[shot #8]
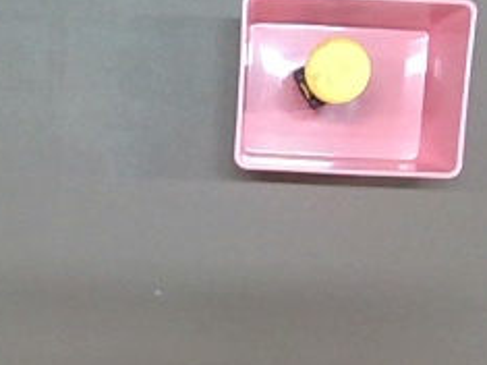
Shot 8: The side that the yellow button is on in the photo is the right.
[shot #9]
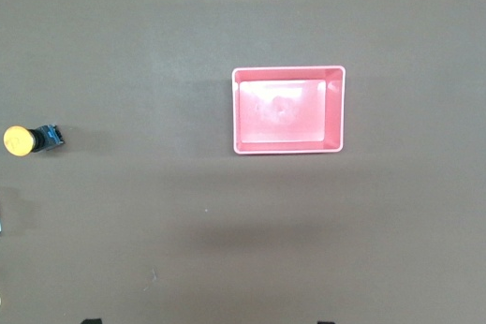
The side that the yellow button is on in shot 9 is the left.
